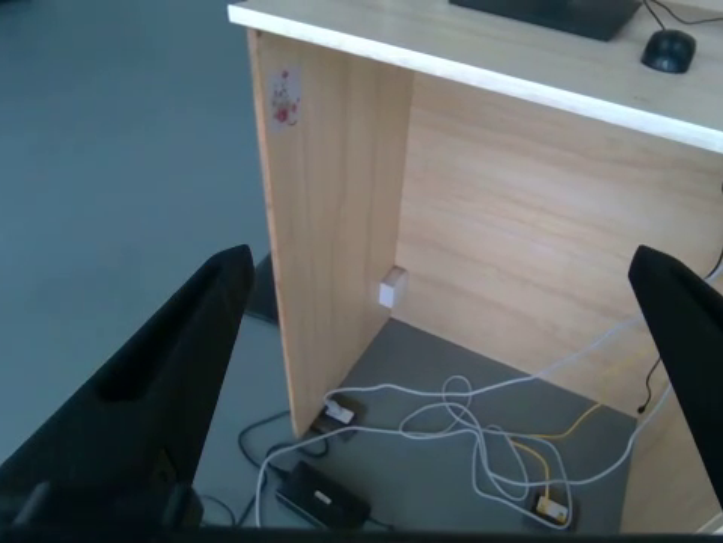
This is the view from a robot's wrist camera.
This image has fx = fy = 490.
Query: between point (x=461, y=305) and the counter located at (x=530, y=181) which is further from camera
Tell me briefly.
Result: Point (x=461, y=305).
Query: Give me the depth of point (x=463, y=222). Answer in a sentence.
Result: It's roughly 1164 millimeters from the lens.
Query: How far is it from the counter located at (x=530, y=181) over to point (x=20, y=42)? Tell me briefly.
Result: Roughly 2905 millimeters in a straight line.
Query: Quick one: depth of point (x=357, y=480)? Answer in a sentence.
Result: It's about 1160 millimeters away.
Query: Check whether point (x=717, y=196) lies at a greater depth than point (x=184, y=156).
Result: no
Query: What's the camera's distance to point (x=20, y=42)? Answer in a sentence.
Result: The camera is 2758 millimeters from point (x=20, y=42).
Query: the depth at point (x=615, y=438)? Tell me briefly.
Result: Approximately 1193 millimeters.
